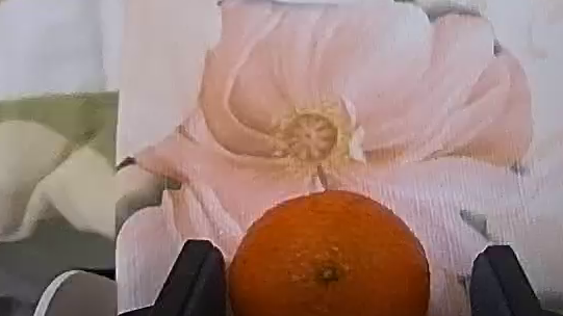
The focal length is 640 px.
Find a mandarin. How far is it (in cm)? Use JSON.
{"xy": [329, 278], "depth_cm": 10.1}
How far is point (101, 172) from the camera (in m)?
0.372
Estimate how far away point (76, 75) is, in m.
0.376
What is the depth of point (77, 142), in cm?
37.5
